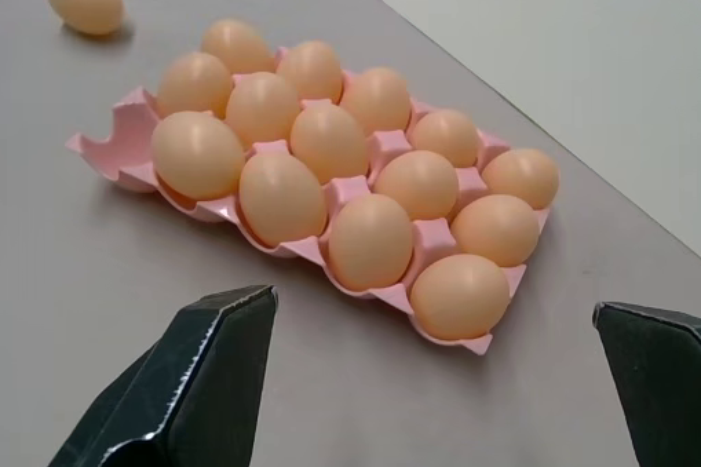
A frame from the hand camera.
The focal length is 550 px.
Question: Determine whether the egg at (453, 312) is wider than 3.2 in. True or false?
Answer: False

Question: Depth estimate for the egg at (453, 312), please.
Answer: Around 9.3 in

